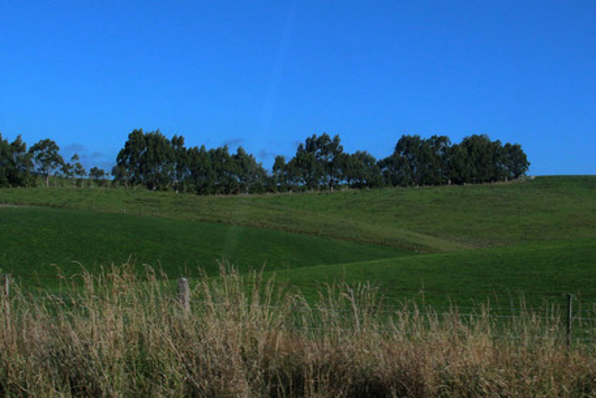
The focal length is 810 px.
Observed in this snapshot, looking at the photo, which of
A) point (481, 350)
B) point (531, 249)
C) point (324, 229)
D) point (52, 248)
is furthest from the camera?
point (324, 229)

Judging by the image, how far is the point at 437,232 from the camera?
74.1 m

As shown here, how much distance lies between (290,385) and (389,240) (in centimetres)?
5604

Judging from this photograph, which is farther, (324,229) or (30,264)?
(324,229)

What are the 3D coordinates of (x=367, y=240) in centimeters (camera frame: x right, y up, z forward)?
(525, -316, 6137)

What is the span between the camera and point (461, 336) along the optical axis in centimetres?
752

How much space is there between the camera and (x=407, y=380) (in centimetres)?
650

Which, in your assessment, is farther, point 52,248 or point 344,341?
point 52,248

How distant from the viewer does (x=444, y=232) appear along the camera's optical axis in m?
74.3

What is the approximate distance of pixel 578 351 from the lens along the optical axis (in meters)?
6.68

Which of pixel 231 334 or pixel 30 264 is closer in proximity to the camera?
pixel 231 334

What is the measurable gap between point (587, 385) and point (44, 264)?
117ft

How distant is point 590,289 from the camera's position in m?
23.4

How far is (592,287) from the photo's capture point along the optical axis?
23557mm

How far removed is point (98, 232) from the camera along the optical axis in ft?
161

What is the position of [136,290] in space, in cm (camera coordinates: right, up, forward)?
(-167, -94, 832)

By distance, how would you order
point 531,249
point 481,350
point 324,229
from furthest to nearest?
point 324,229
point 531,249
point 481,350

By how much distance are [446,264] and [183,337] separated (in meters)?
23.5

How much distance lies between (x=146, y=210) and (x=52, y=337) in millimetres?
64488

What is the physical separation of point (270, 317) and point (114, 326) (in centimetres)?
141

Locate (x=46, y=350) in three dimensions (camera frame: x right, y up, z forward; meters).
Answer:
(-2.19, -1.31, 7.02)

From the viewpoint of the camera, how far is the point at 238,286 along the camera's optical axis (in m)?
7.65

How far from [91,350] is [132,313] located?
0.61 m
